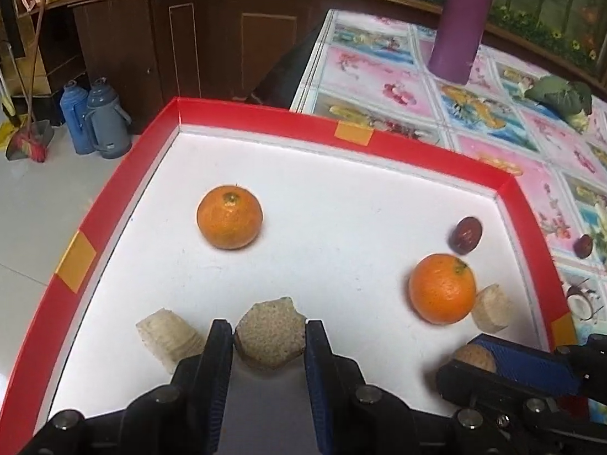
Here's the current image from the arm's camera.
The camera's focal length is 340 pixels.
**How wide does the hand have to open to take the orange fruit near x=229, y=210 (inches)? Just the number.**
1.3

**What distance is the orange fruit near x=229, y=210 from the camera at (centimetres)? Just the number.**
15.8

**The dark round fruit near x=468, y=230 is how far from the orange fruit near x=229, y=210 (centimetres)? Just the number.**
14.2

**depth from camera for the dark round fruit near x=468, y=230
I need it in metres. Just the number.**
0.181

